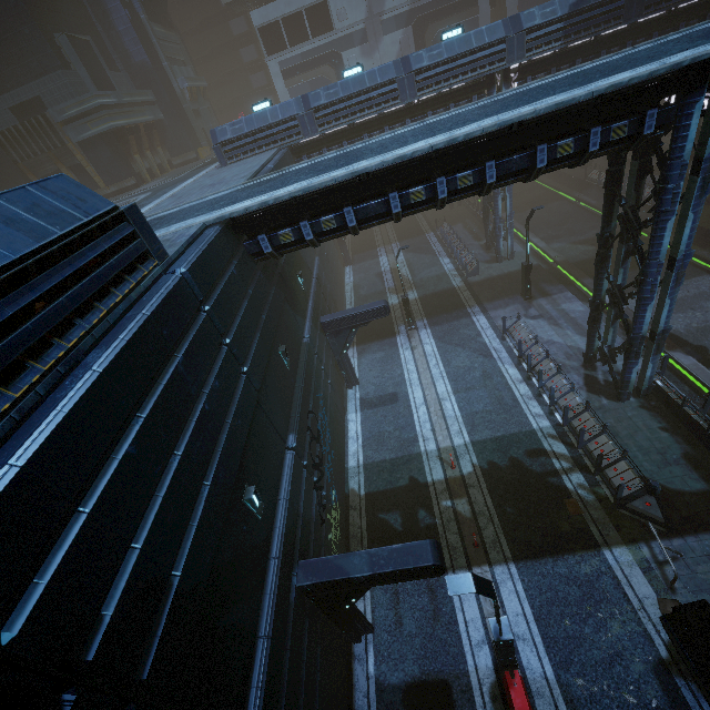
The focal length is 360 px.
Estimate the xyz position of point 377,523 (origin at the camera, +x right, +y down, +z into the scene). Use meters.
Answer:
(0.92, 6.81, 14.39)

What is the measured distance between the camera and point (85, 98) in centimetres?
2620

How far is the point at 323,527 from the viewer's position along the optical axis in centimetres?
1162

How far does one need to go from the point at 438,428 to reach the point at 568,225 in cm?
2510

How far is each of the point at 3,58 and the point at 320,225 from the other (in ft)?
110

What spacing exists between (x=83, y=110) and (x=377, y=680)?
38.6 metres

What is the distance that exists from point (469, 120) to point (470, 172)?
154 centimetres

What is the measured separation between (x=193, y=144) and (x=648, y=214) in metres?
42.3

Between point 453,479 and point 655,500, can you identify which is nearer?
point 655,500

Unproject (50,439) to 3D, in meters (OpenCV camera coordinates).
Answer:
(-3.40, 0.95, 3.96)

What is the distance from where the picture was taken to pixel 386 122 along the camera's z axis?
21562 mm

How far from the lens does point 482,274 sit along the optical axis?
26828 millimetres

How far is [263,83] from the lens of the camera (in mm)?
51594

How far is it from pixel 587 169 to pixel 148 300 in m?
45.1

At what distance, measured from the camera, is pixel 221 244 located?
9.38 m

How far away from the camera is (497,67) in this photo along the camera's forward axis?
2034 centimetres

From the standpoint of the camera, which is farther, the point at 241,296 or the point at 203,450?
the point at 241,296

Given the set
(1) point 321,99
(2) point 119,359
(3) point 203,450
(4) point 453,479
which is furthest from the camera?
(1) point 321,99

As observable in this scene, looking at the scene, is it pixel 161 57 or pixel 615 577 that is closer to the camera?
pixel 615 577

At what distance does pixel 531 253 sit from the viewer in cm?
2897

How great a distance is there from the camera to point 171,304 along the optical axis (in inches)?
263

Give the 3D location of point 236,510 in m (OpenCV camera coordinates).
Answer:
(-2.48, 3.27, 7.45)

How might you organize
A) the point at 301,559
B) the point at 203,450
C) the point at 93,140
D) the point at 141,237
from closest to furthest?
the point at 203,450, the point at 141,237, the point at 301,559, the point at 93,140
